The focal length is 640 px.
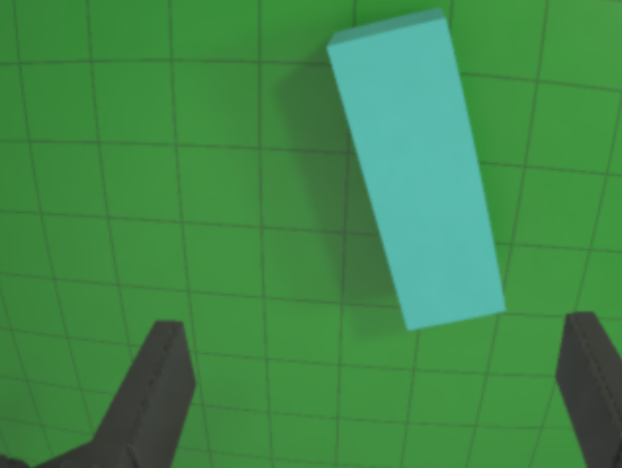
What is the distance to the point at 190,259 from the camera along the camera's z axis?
0.292m

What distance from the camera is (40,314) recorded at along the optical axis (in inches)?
12.60

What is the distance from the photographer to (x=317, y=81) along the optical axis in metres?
0.247

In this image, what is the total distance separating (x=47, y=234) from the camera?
11.65 inches

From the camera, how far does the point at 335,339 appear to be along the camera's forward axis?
30.3 cm

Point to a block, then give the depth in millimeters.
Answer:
[419,165], 227 millimeters
